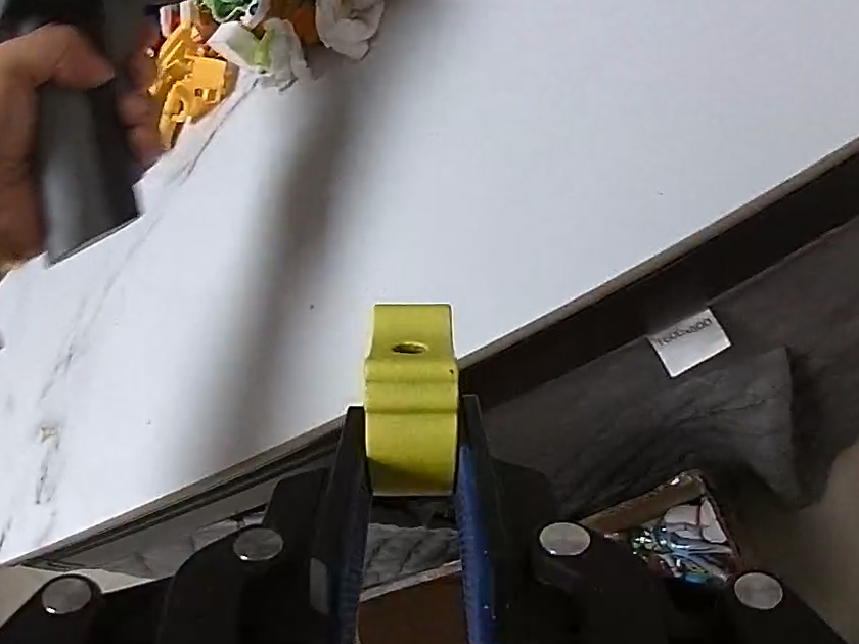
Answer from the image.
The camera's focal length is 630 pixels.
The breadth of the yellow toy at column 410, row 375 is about 17mm.
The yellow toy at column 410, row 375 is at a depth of 111mm.
